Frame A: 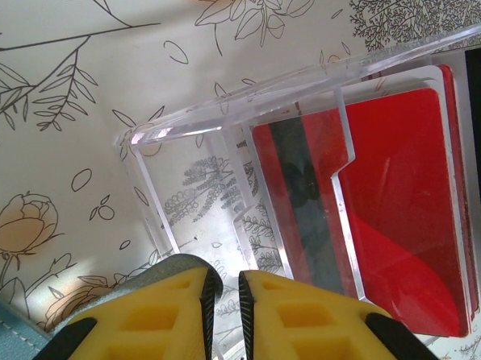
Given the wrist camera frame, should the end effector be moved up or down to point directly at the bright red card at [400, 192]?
up
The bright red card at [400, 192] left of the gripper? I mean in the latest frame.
no
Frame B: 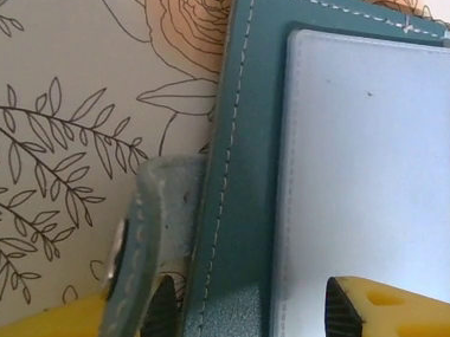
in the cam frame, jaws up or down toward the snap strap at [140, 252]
up
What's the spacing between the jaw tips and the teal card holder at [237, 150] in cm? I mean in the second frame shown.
3.0 cm
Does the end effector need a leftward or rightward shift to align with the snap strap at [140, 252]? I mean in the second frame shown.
left
